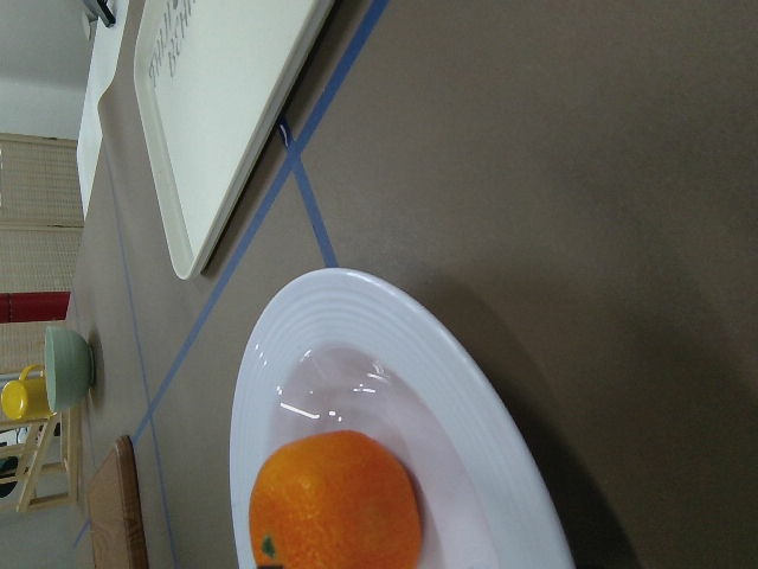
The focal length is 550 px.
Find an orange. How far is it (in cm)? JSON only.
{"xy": [333, 498], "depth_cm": 19.1}
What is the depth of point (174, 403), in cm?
51.1
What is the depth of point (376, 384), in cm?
22.0
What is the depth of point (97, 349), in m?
0.818
